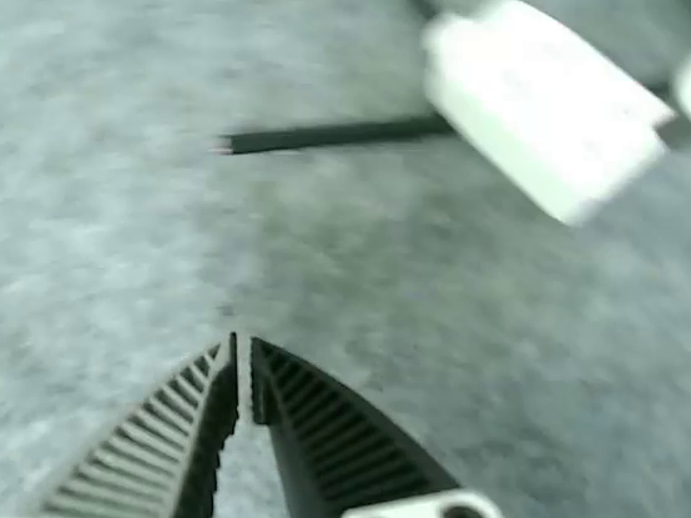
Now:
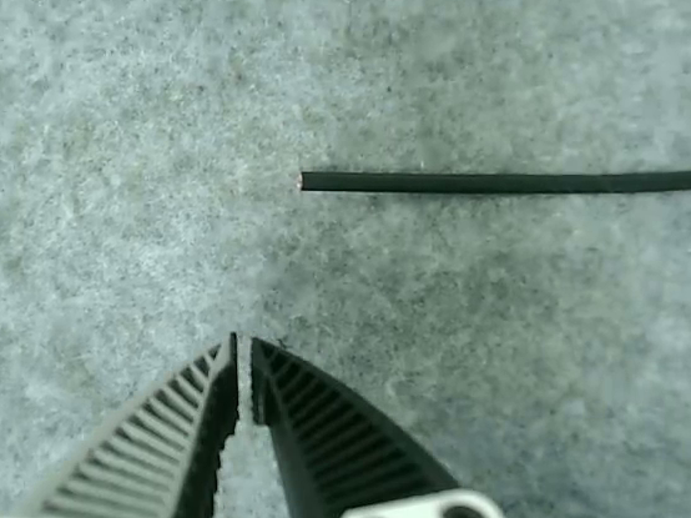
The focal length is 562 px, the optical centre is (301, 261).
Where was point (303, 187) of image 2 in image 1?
[234, 152]
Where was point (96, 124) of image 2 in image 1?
[6, 103]
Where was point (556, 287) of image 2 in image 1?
[493, 225]
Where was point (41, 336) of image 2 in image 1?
out of view
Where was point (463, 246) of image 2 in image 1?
[397, 192]
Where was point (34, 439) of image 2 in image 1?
out of view
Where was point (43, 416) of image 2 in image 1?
out of view
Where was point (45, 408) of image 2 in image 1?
out of view
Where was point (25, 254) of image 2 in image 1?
out of view
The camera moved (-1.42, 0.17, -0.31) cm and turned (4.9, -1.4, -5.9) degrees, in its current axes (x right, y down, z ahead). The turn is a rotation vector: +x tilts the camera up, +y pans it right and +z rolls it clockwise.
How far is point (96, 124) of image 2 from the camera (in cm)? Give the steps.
Same point in image 1: (6, 103)
Lens distortion: small
Without the rotation = (6, 103) rotated by (-4.9, 1.4, 5.9) degrees = (44, 128)
Parallax in x = 44 - 96 = -52 px
Pixels from centre = 44 - 301 = -257 px
Depth = (focal length * move right - pixels from centre * move ahead) / parallax = (562 * (-1.42) - (-257) * (-0.31)) / (-52) = (-798.04 - 79.67) / (-52) = -877.71 / (-52) = 16.9 cm
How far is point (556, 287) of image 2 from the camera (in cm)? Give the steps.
Same point in image 1: (493, 225)
Lens distortion: small
Without the rotation = (493, 225) rotated by (-4.9, 1.4, 5.9) degrees = (509, 294)
Parallax in x = 509 - 556 = -47 px
Pixels from centre = 509 - 301 = 208 px
Depth = (focal length * move right - pixels from centre * move ahead) / parallax = (562 * (-1.42) - 208 * (-0.31)) / (-47) = (-798.04 - (-64.48)) / (-47) = -733.56 / (-47) = 15.6 cm
